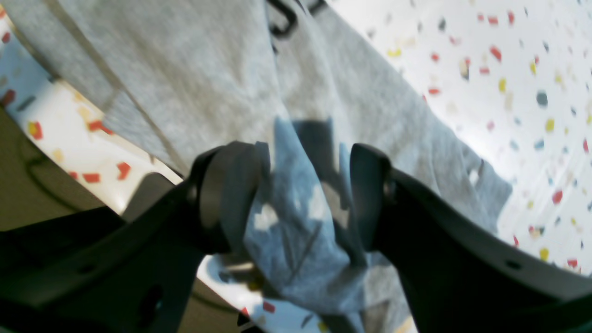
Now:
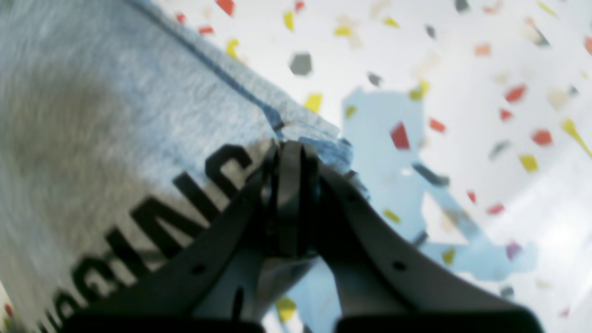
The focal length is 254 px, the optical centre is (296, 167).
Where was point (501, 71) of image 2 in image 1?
out of view
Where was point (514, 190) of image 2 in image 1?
out of view
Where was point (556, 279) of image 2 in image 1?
out of view
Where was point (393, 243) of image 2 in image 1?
on the gripper
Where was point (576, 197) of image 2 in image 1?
out of view
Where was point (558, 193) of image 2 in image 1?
out of view
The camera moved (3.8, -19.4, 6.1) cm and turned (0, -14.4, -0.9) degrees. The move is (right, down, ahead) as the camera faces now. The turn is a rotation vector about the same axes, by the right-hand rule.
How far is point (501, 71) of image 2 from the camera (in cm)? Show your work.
Same point in image 1: out of view, so can't triangulate
Estimated depth ≈ 11.9 cm
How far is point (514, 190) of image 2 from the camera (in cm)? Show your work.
Same point in image 1: out of view, so can't triangulate
Estimated depth ≈ 11.8 cm
